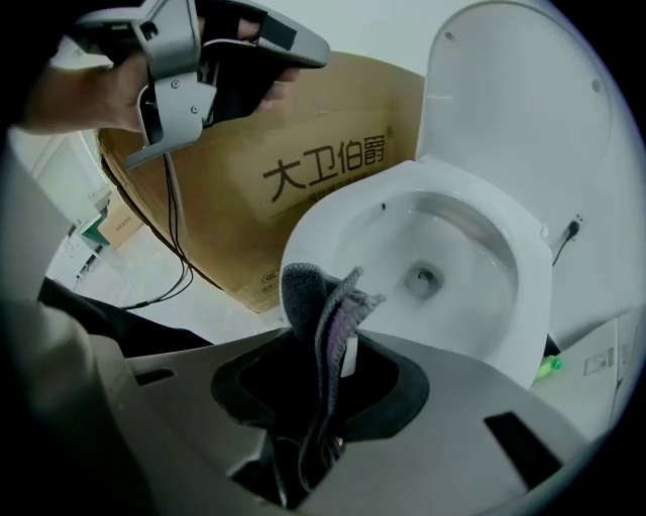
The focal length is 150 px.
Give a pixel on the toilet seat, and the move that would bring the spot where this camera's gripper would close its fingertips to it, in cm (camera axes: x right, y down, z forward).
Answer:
[339, 216], offset (2.8, -10.8, 10.2)

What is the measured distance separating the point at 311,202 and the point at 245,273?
0.244 m

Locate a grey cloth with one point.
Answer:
(320, 302)

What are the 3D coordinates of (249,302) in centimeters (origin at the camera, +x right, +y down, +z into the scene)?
(-23.4, 15.0, 43.8)

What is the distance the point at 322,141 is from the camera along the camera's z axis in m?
0.270

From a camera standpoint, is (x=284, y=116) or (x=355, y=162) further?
(x=355, y=162)

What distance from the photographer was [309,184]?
0.317 metres

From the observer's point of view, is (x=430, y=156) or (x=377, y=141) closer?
(x=430, y=156)

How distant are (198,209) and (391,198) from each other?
0.340 metres

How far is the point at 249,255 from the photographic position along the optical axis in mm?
339

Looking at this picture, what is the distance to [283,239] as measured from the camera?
365 mm

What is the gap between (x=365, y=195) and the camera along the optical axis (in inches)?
9.12

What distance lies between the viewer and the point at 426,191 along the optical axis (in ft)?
0.798

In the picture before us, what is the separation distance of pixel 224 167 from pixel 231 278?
258 mm

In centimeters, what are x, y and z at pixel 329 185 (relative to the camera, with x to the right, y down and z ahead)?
(1.2, -16.7, 34.7)

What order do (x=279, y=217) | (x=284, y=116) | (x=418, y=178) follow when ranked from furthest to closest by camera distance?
(x=279, y=217) → (x=418, y=178) → (x=284, y=116)

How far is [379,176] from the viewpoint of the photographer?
263 millimetres

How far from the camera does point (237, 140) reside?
0.194m

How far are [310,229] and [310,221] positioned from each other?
1.4 centimetres
